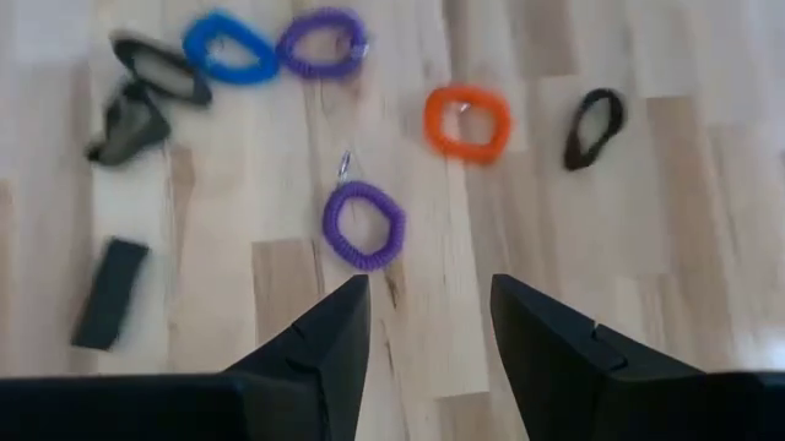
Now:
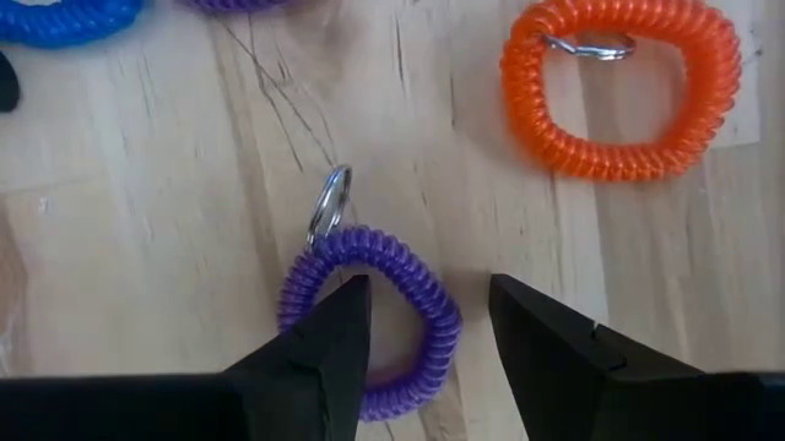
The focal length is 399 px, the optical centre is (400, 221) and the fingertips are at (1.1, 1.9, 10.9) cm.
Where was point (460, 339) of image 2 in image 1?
[405, 226]
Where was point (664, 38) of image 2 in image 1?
[487, 105]
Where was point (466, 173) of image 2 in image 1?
[410, 155]
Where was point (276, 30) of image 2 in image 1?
[332, 88]
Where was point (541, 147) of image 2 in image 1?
[441, 144]
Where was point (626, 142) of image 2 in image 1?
[477, 144]
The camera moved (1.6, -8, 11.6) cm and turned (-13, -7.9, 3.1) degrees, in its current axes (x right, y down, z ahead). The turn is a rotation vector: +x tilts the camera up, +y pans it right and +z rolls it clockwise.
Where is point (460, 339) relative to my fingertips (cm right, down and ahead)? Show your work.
Match in image 1: (405, 226)
Lens distortion: small
With the camera's turn undone = (405, 226) rotated by (13, 7.9, -3.1) degrees = (459, 132)
Parallax in y = 132 - 339 = -207 px
Pixels from centre = 132 - 221 = -89 px
Depth = (focal length * move down - pixels from centre * move ahead) / parallax = (399 * (-8) - (-89) * 11.6) / (-207) = (-3192 - (-1032.4)) / (-207) = -2159.6 / (-207) = 10.4 cm
Right of the camera = (x - centre x) * depth / focal length = (460 - 400) * 10.4 / 399 = 1.6 cm
Down from the camera = (y - centre y) * depth / focal length = (339 - 221) * 10.4 / 399 = 3.1 cm
From the fingertips = (right, down, depth) - fingertips = (1.6, 3.1, 10.4) - (1.1, 1.9, 10.9) = (0.5, 1.2, -0.5) cm
Is that point where the fingertips would close? maybe
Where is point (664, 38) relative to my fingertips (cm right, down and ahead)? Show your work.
Match in image 1: (487, 105)
Lens distortion: small
With the camera's turn undone = (487, 105) rotated by (13, 7.9, -3.1) degrees = (549, -17)
Parallax in x = 549 - 664 = -115 px
Pixels from centre = 549 - 400 = 149 px
Depth = (focal length * move right - pixels from centre * move ahead) / parallax = (399 * 1.6 - 149 * 11.6) / (-115) = (638.4 - 1728.4) / (-115) = -1090 / (-115) = 9.5 cm
Right of the camera = (x - centre x) * depth / focal length = (664 - 400) * 9.5 / 399 = 6.3 cm
Down from the camera = (y - centre y) * depth / focal length = (38 - 221) * 9.5 / 399 = -4.4 cm
From the fingertips = (right, down, depth) - fingertips = (6.3, -4.4, 9.5) - (1.1, 1.9, 10.9) = (5.2, -6.3, -1.4) cm
Is that point where the fingertips would close? no
